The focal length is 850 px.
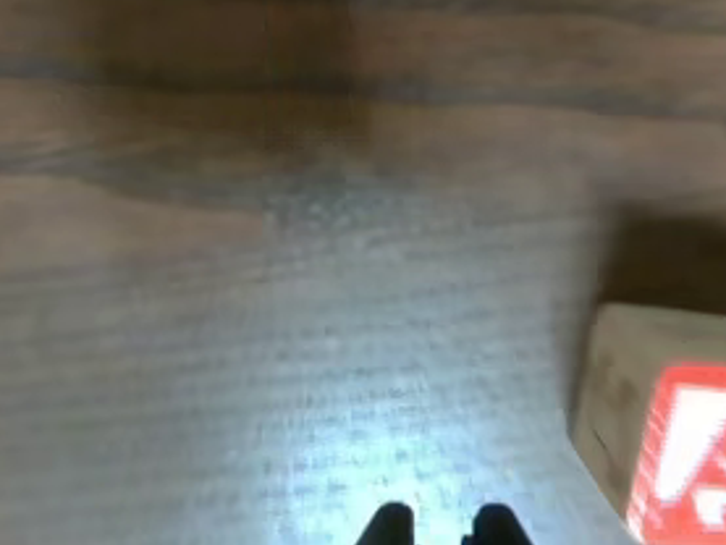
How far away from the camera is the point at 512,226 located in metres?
0.14

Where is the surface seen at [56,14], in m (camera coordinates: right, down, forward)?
(-0.046, -0.039, 0.130)

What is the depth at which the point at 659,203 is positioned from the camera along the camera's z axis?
144mm

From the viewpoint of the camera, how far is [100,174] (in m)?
0.14

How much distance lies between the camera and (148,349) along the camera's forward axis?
0.475 ft

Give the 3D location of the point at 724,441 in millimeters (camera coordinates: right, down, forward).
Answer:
(54, 25, 124)

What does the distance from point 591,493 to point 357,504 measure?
44 mm

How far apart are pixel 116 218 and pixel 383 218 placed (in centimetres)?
4.3

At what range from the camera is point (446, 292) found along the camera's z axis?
146 mm

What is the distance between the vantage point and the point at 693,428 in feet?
0.41

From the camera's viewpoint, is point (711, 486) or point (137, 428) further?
point (137, 428)

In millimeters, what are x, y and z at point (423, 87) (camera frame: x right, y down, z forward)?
(10, -30, 137)

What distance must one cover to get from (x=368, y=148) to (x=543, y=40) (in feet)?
0.11

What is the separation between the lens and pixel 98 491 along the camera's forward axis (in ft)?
0.49

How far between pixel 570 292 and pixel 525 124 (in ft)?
0.10

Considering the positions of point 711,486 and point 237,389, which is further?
point 237,389

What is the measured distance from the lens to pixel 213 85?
134 millimetres

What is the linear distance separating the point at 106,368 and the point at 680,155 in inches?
4.07

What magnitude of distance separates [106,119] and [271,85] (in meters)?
0.03

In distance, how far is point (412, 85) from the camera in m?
0.14
